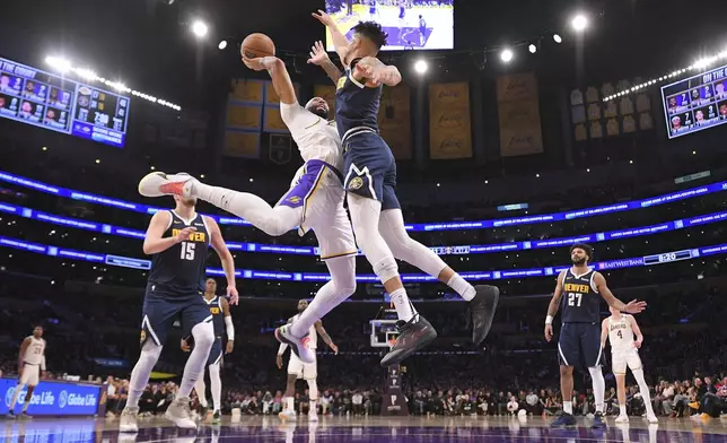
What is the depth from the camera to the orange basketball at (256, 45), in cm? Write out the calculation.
Opposite edges: (240, 46), (275, 46)
Actual span across the line of sight ≈ 30.7 cm
Span in pixels = 275 − 240 = 35 px
Focal length ≈ 580 px
Distance = focal length × actual span / span in pixels = 580 × 30.7 / 35 = 508.7 cm
